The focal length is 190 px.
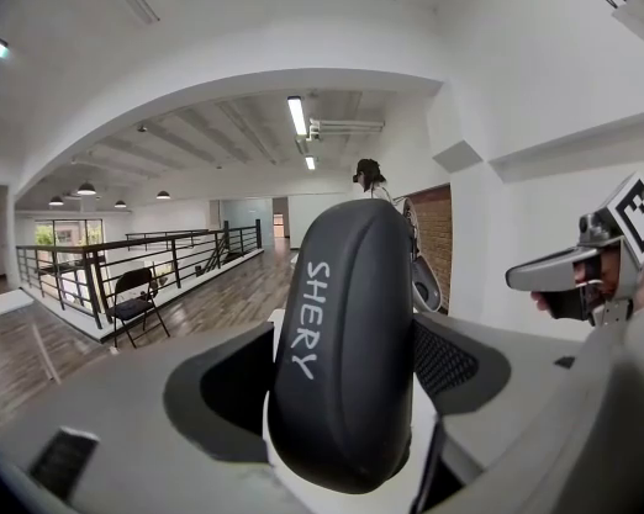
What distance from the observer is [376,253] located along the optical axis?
0.271 ft

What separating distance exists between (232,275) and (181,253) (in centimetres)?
87.6

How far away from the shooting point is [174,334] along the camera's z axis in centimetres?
143.3

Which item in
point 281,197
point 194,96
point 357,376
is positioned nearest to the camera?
point 357,376

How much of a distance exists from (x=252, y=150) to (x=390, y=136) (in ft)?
9.102

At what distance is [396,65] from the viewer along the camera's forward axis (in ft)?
2.345

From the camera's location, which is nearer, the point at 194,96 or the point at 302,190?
the point at 194,96

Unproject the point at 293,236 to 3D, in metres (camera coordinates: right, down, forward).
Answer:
(-0.586, -0.418, 3.717)

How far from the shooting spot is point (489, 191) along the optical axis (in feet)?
2.695

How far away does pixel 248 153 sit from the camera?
3.431m

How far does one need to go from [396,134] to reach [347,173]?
1881 millimetres

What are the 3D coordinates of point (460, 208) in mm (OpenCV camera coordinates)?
(977, -316, 1093)

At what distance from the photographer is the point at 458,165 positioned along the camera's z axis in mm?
1009

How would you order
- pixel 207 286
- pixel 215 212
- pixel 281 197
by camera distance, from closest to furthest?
1. pixel 207 286
2. pixel 215 212
3. pixel 281 197

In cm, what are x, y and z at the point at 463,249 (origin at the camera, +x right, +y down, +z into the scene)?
(99.1, -2.9, 112.2)

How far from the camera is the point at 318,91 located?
1740 millimetres

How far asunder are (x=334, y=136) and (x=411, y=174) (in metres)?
1.659

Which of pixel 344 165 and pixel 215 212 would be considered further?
pixel 344 165

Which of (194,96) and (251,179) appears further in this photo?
(251,179)

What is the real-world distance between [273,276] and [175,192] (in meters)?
2.802

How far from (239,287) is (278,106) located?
261.8 cm

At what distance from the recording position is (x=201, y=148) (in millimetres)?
2809

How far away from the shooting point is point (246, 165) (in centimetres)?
339.9
